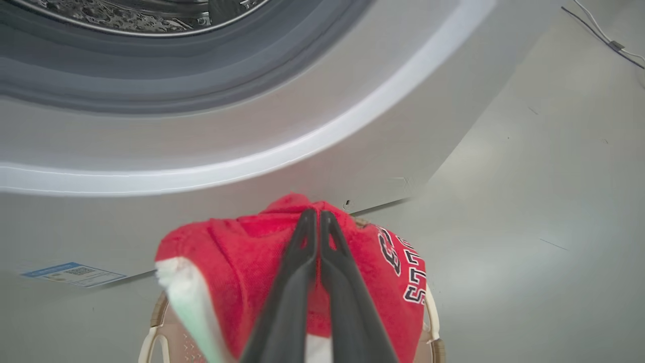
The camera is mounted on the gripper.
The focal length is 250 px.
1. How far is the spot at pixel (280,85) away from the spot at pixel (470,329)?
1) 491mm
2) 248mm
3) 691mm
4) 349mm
1) 491mm
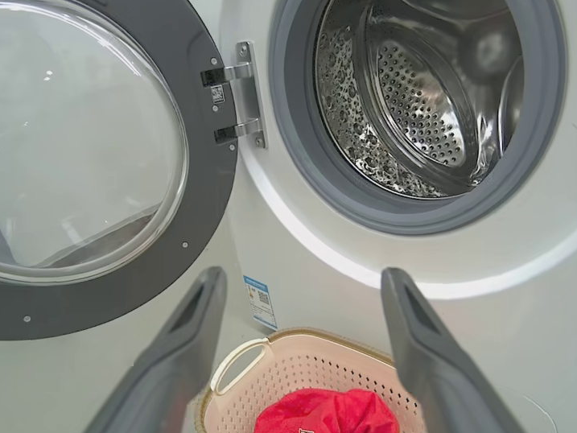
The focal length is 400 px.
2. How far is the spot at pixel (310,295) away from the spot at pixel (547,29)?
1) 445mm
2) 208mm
1) 445mm
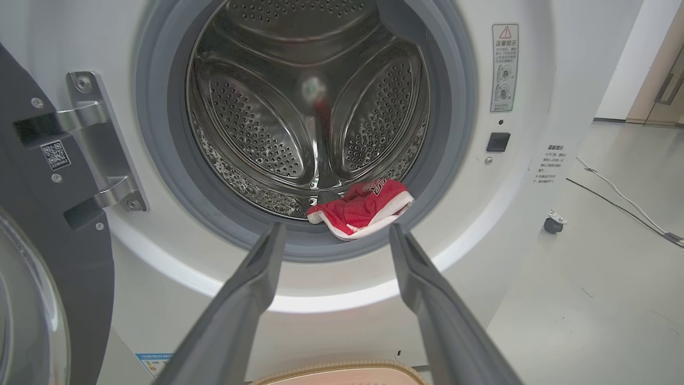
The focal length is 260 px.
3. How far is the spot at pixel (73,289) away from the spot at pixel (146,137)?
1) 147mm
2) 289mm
1) 147mm
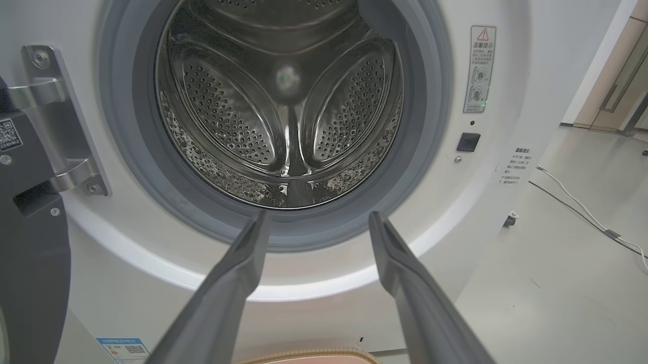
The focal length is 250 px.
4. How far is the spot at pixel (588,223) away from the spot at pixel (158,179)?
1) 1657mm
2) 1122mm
1) 1657mm
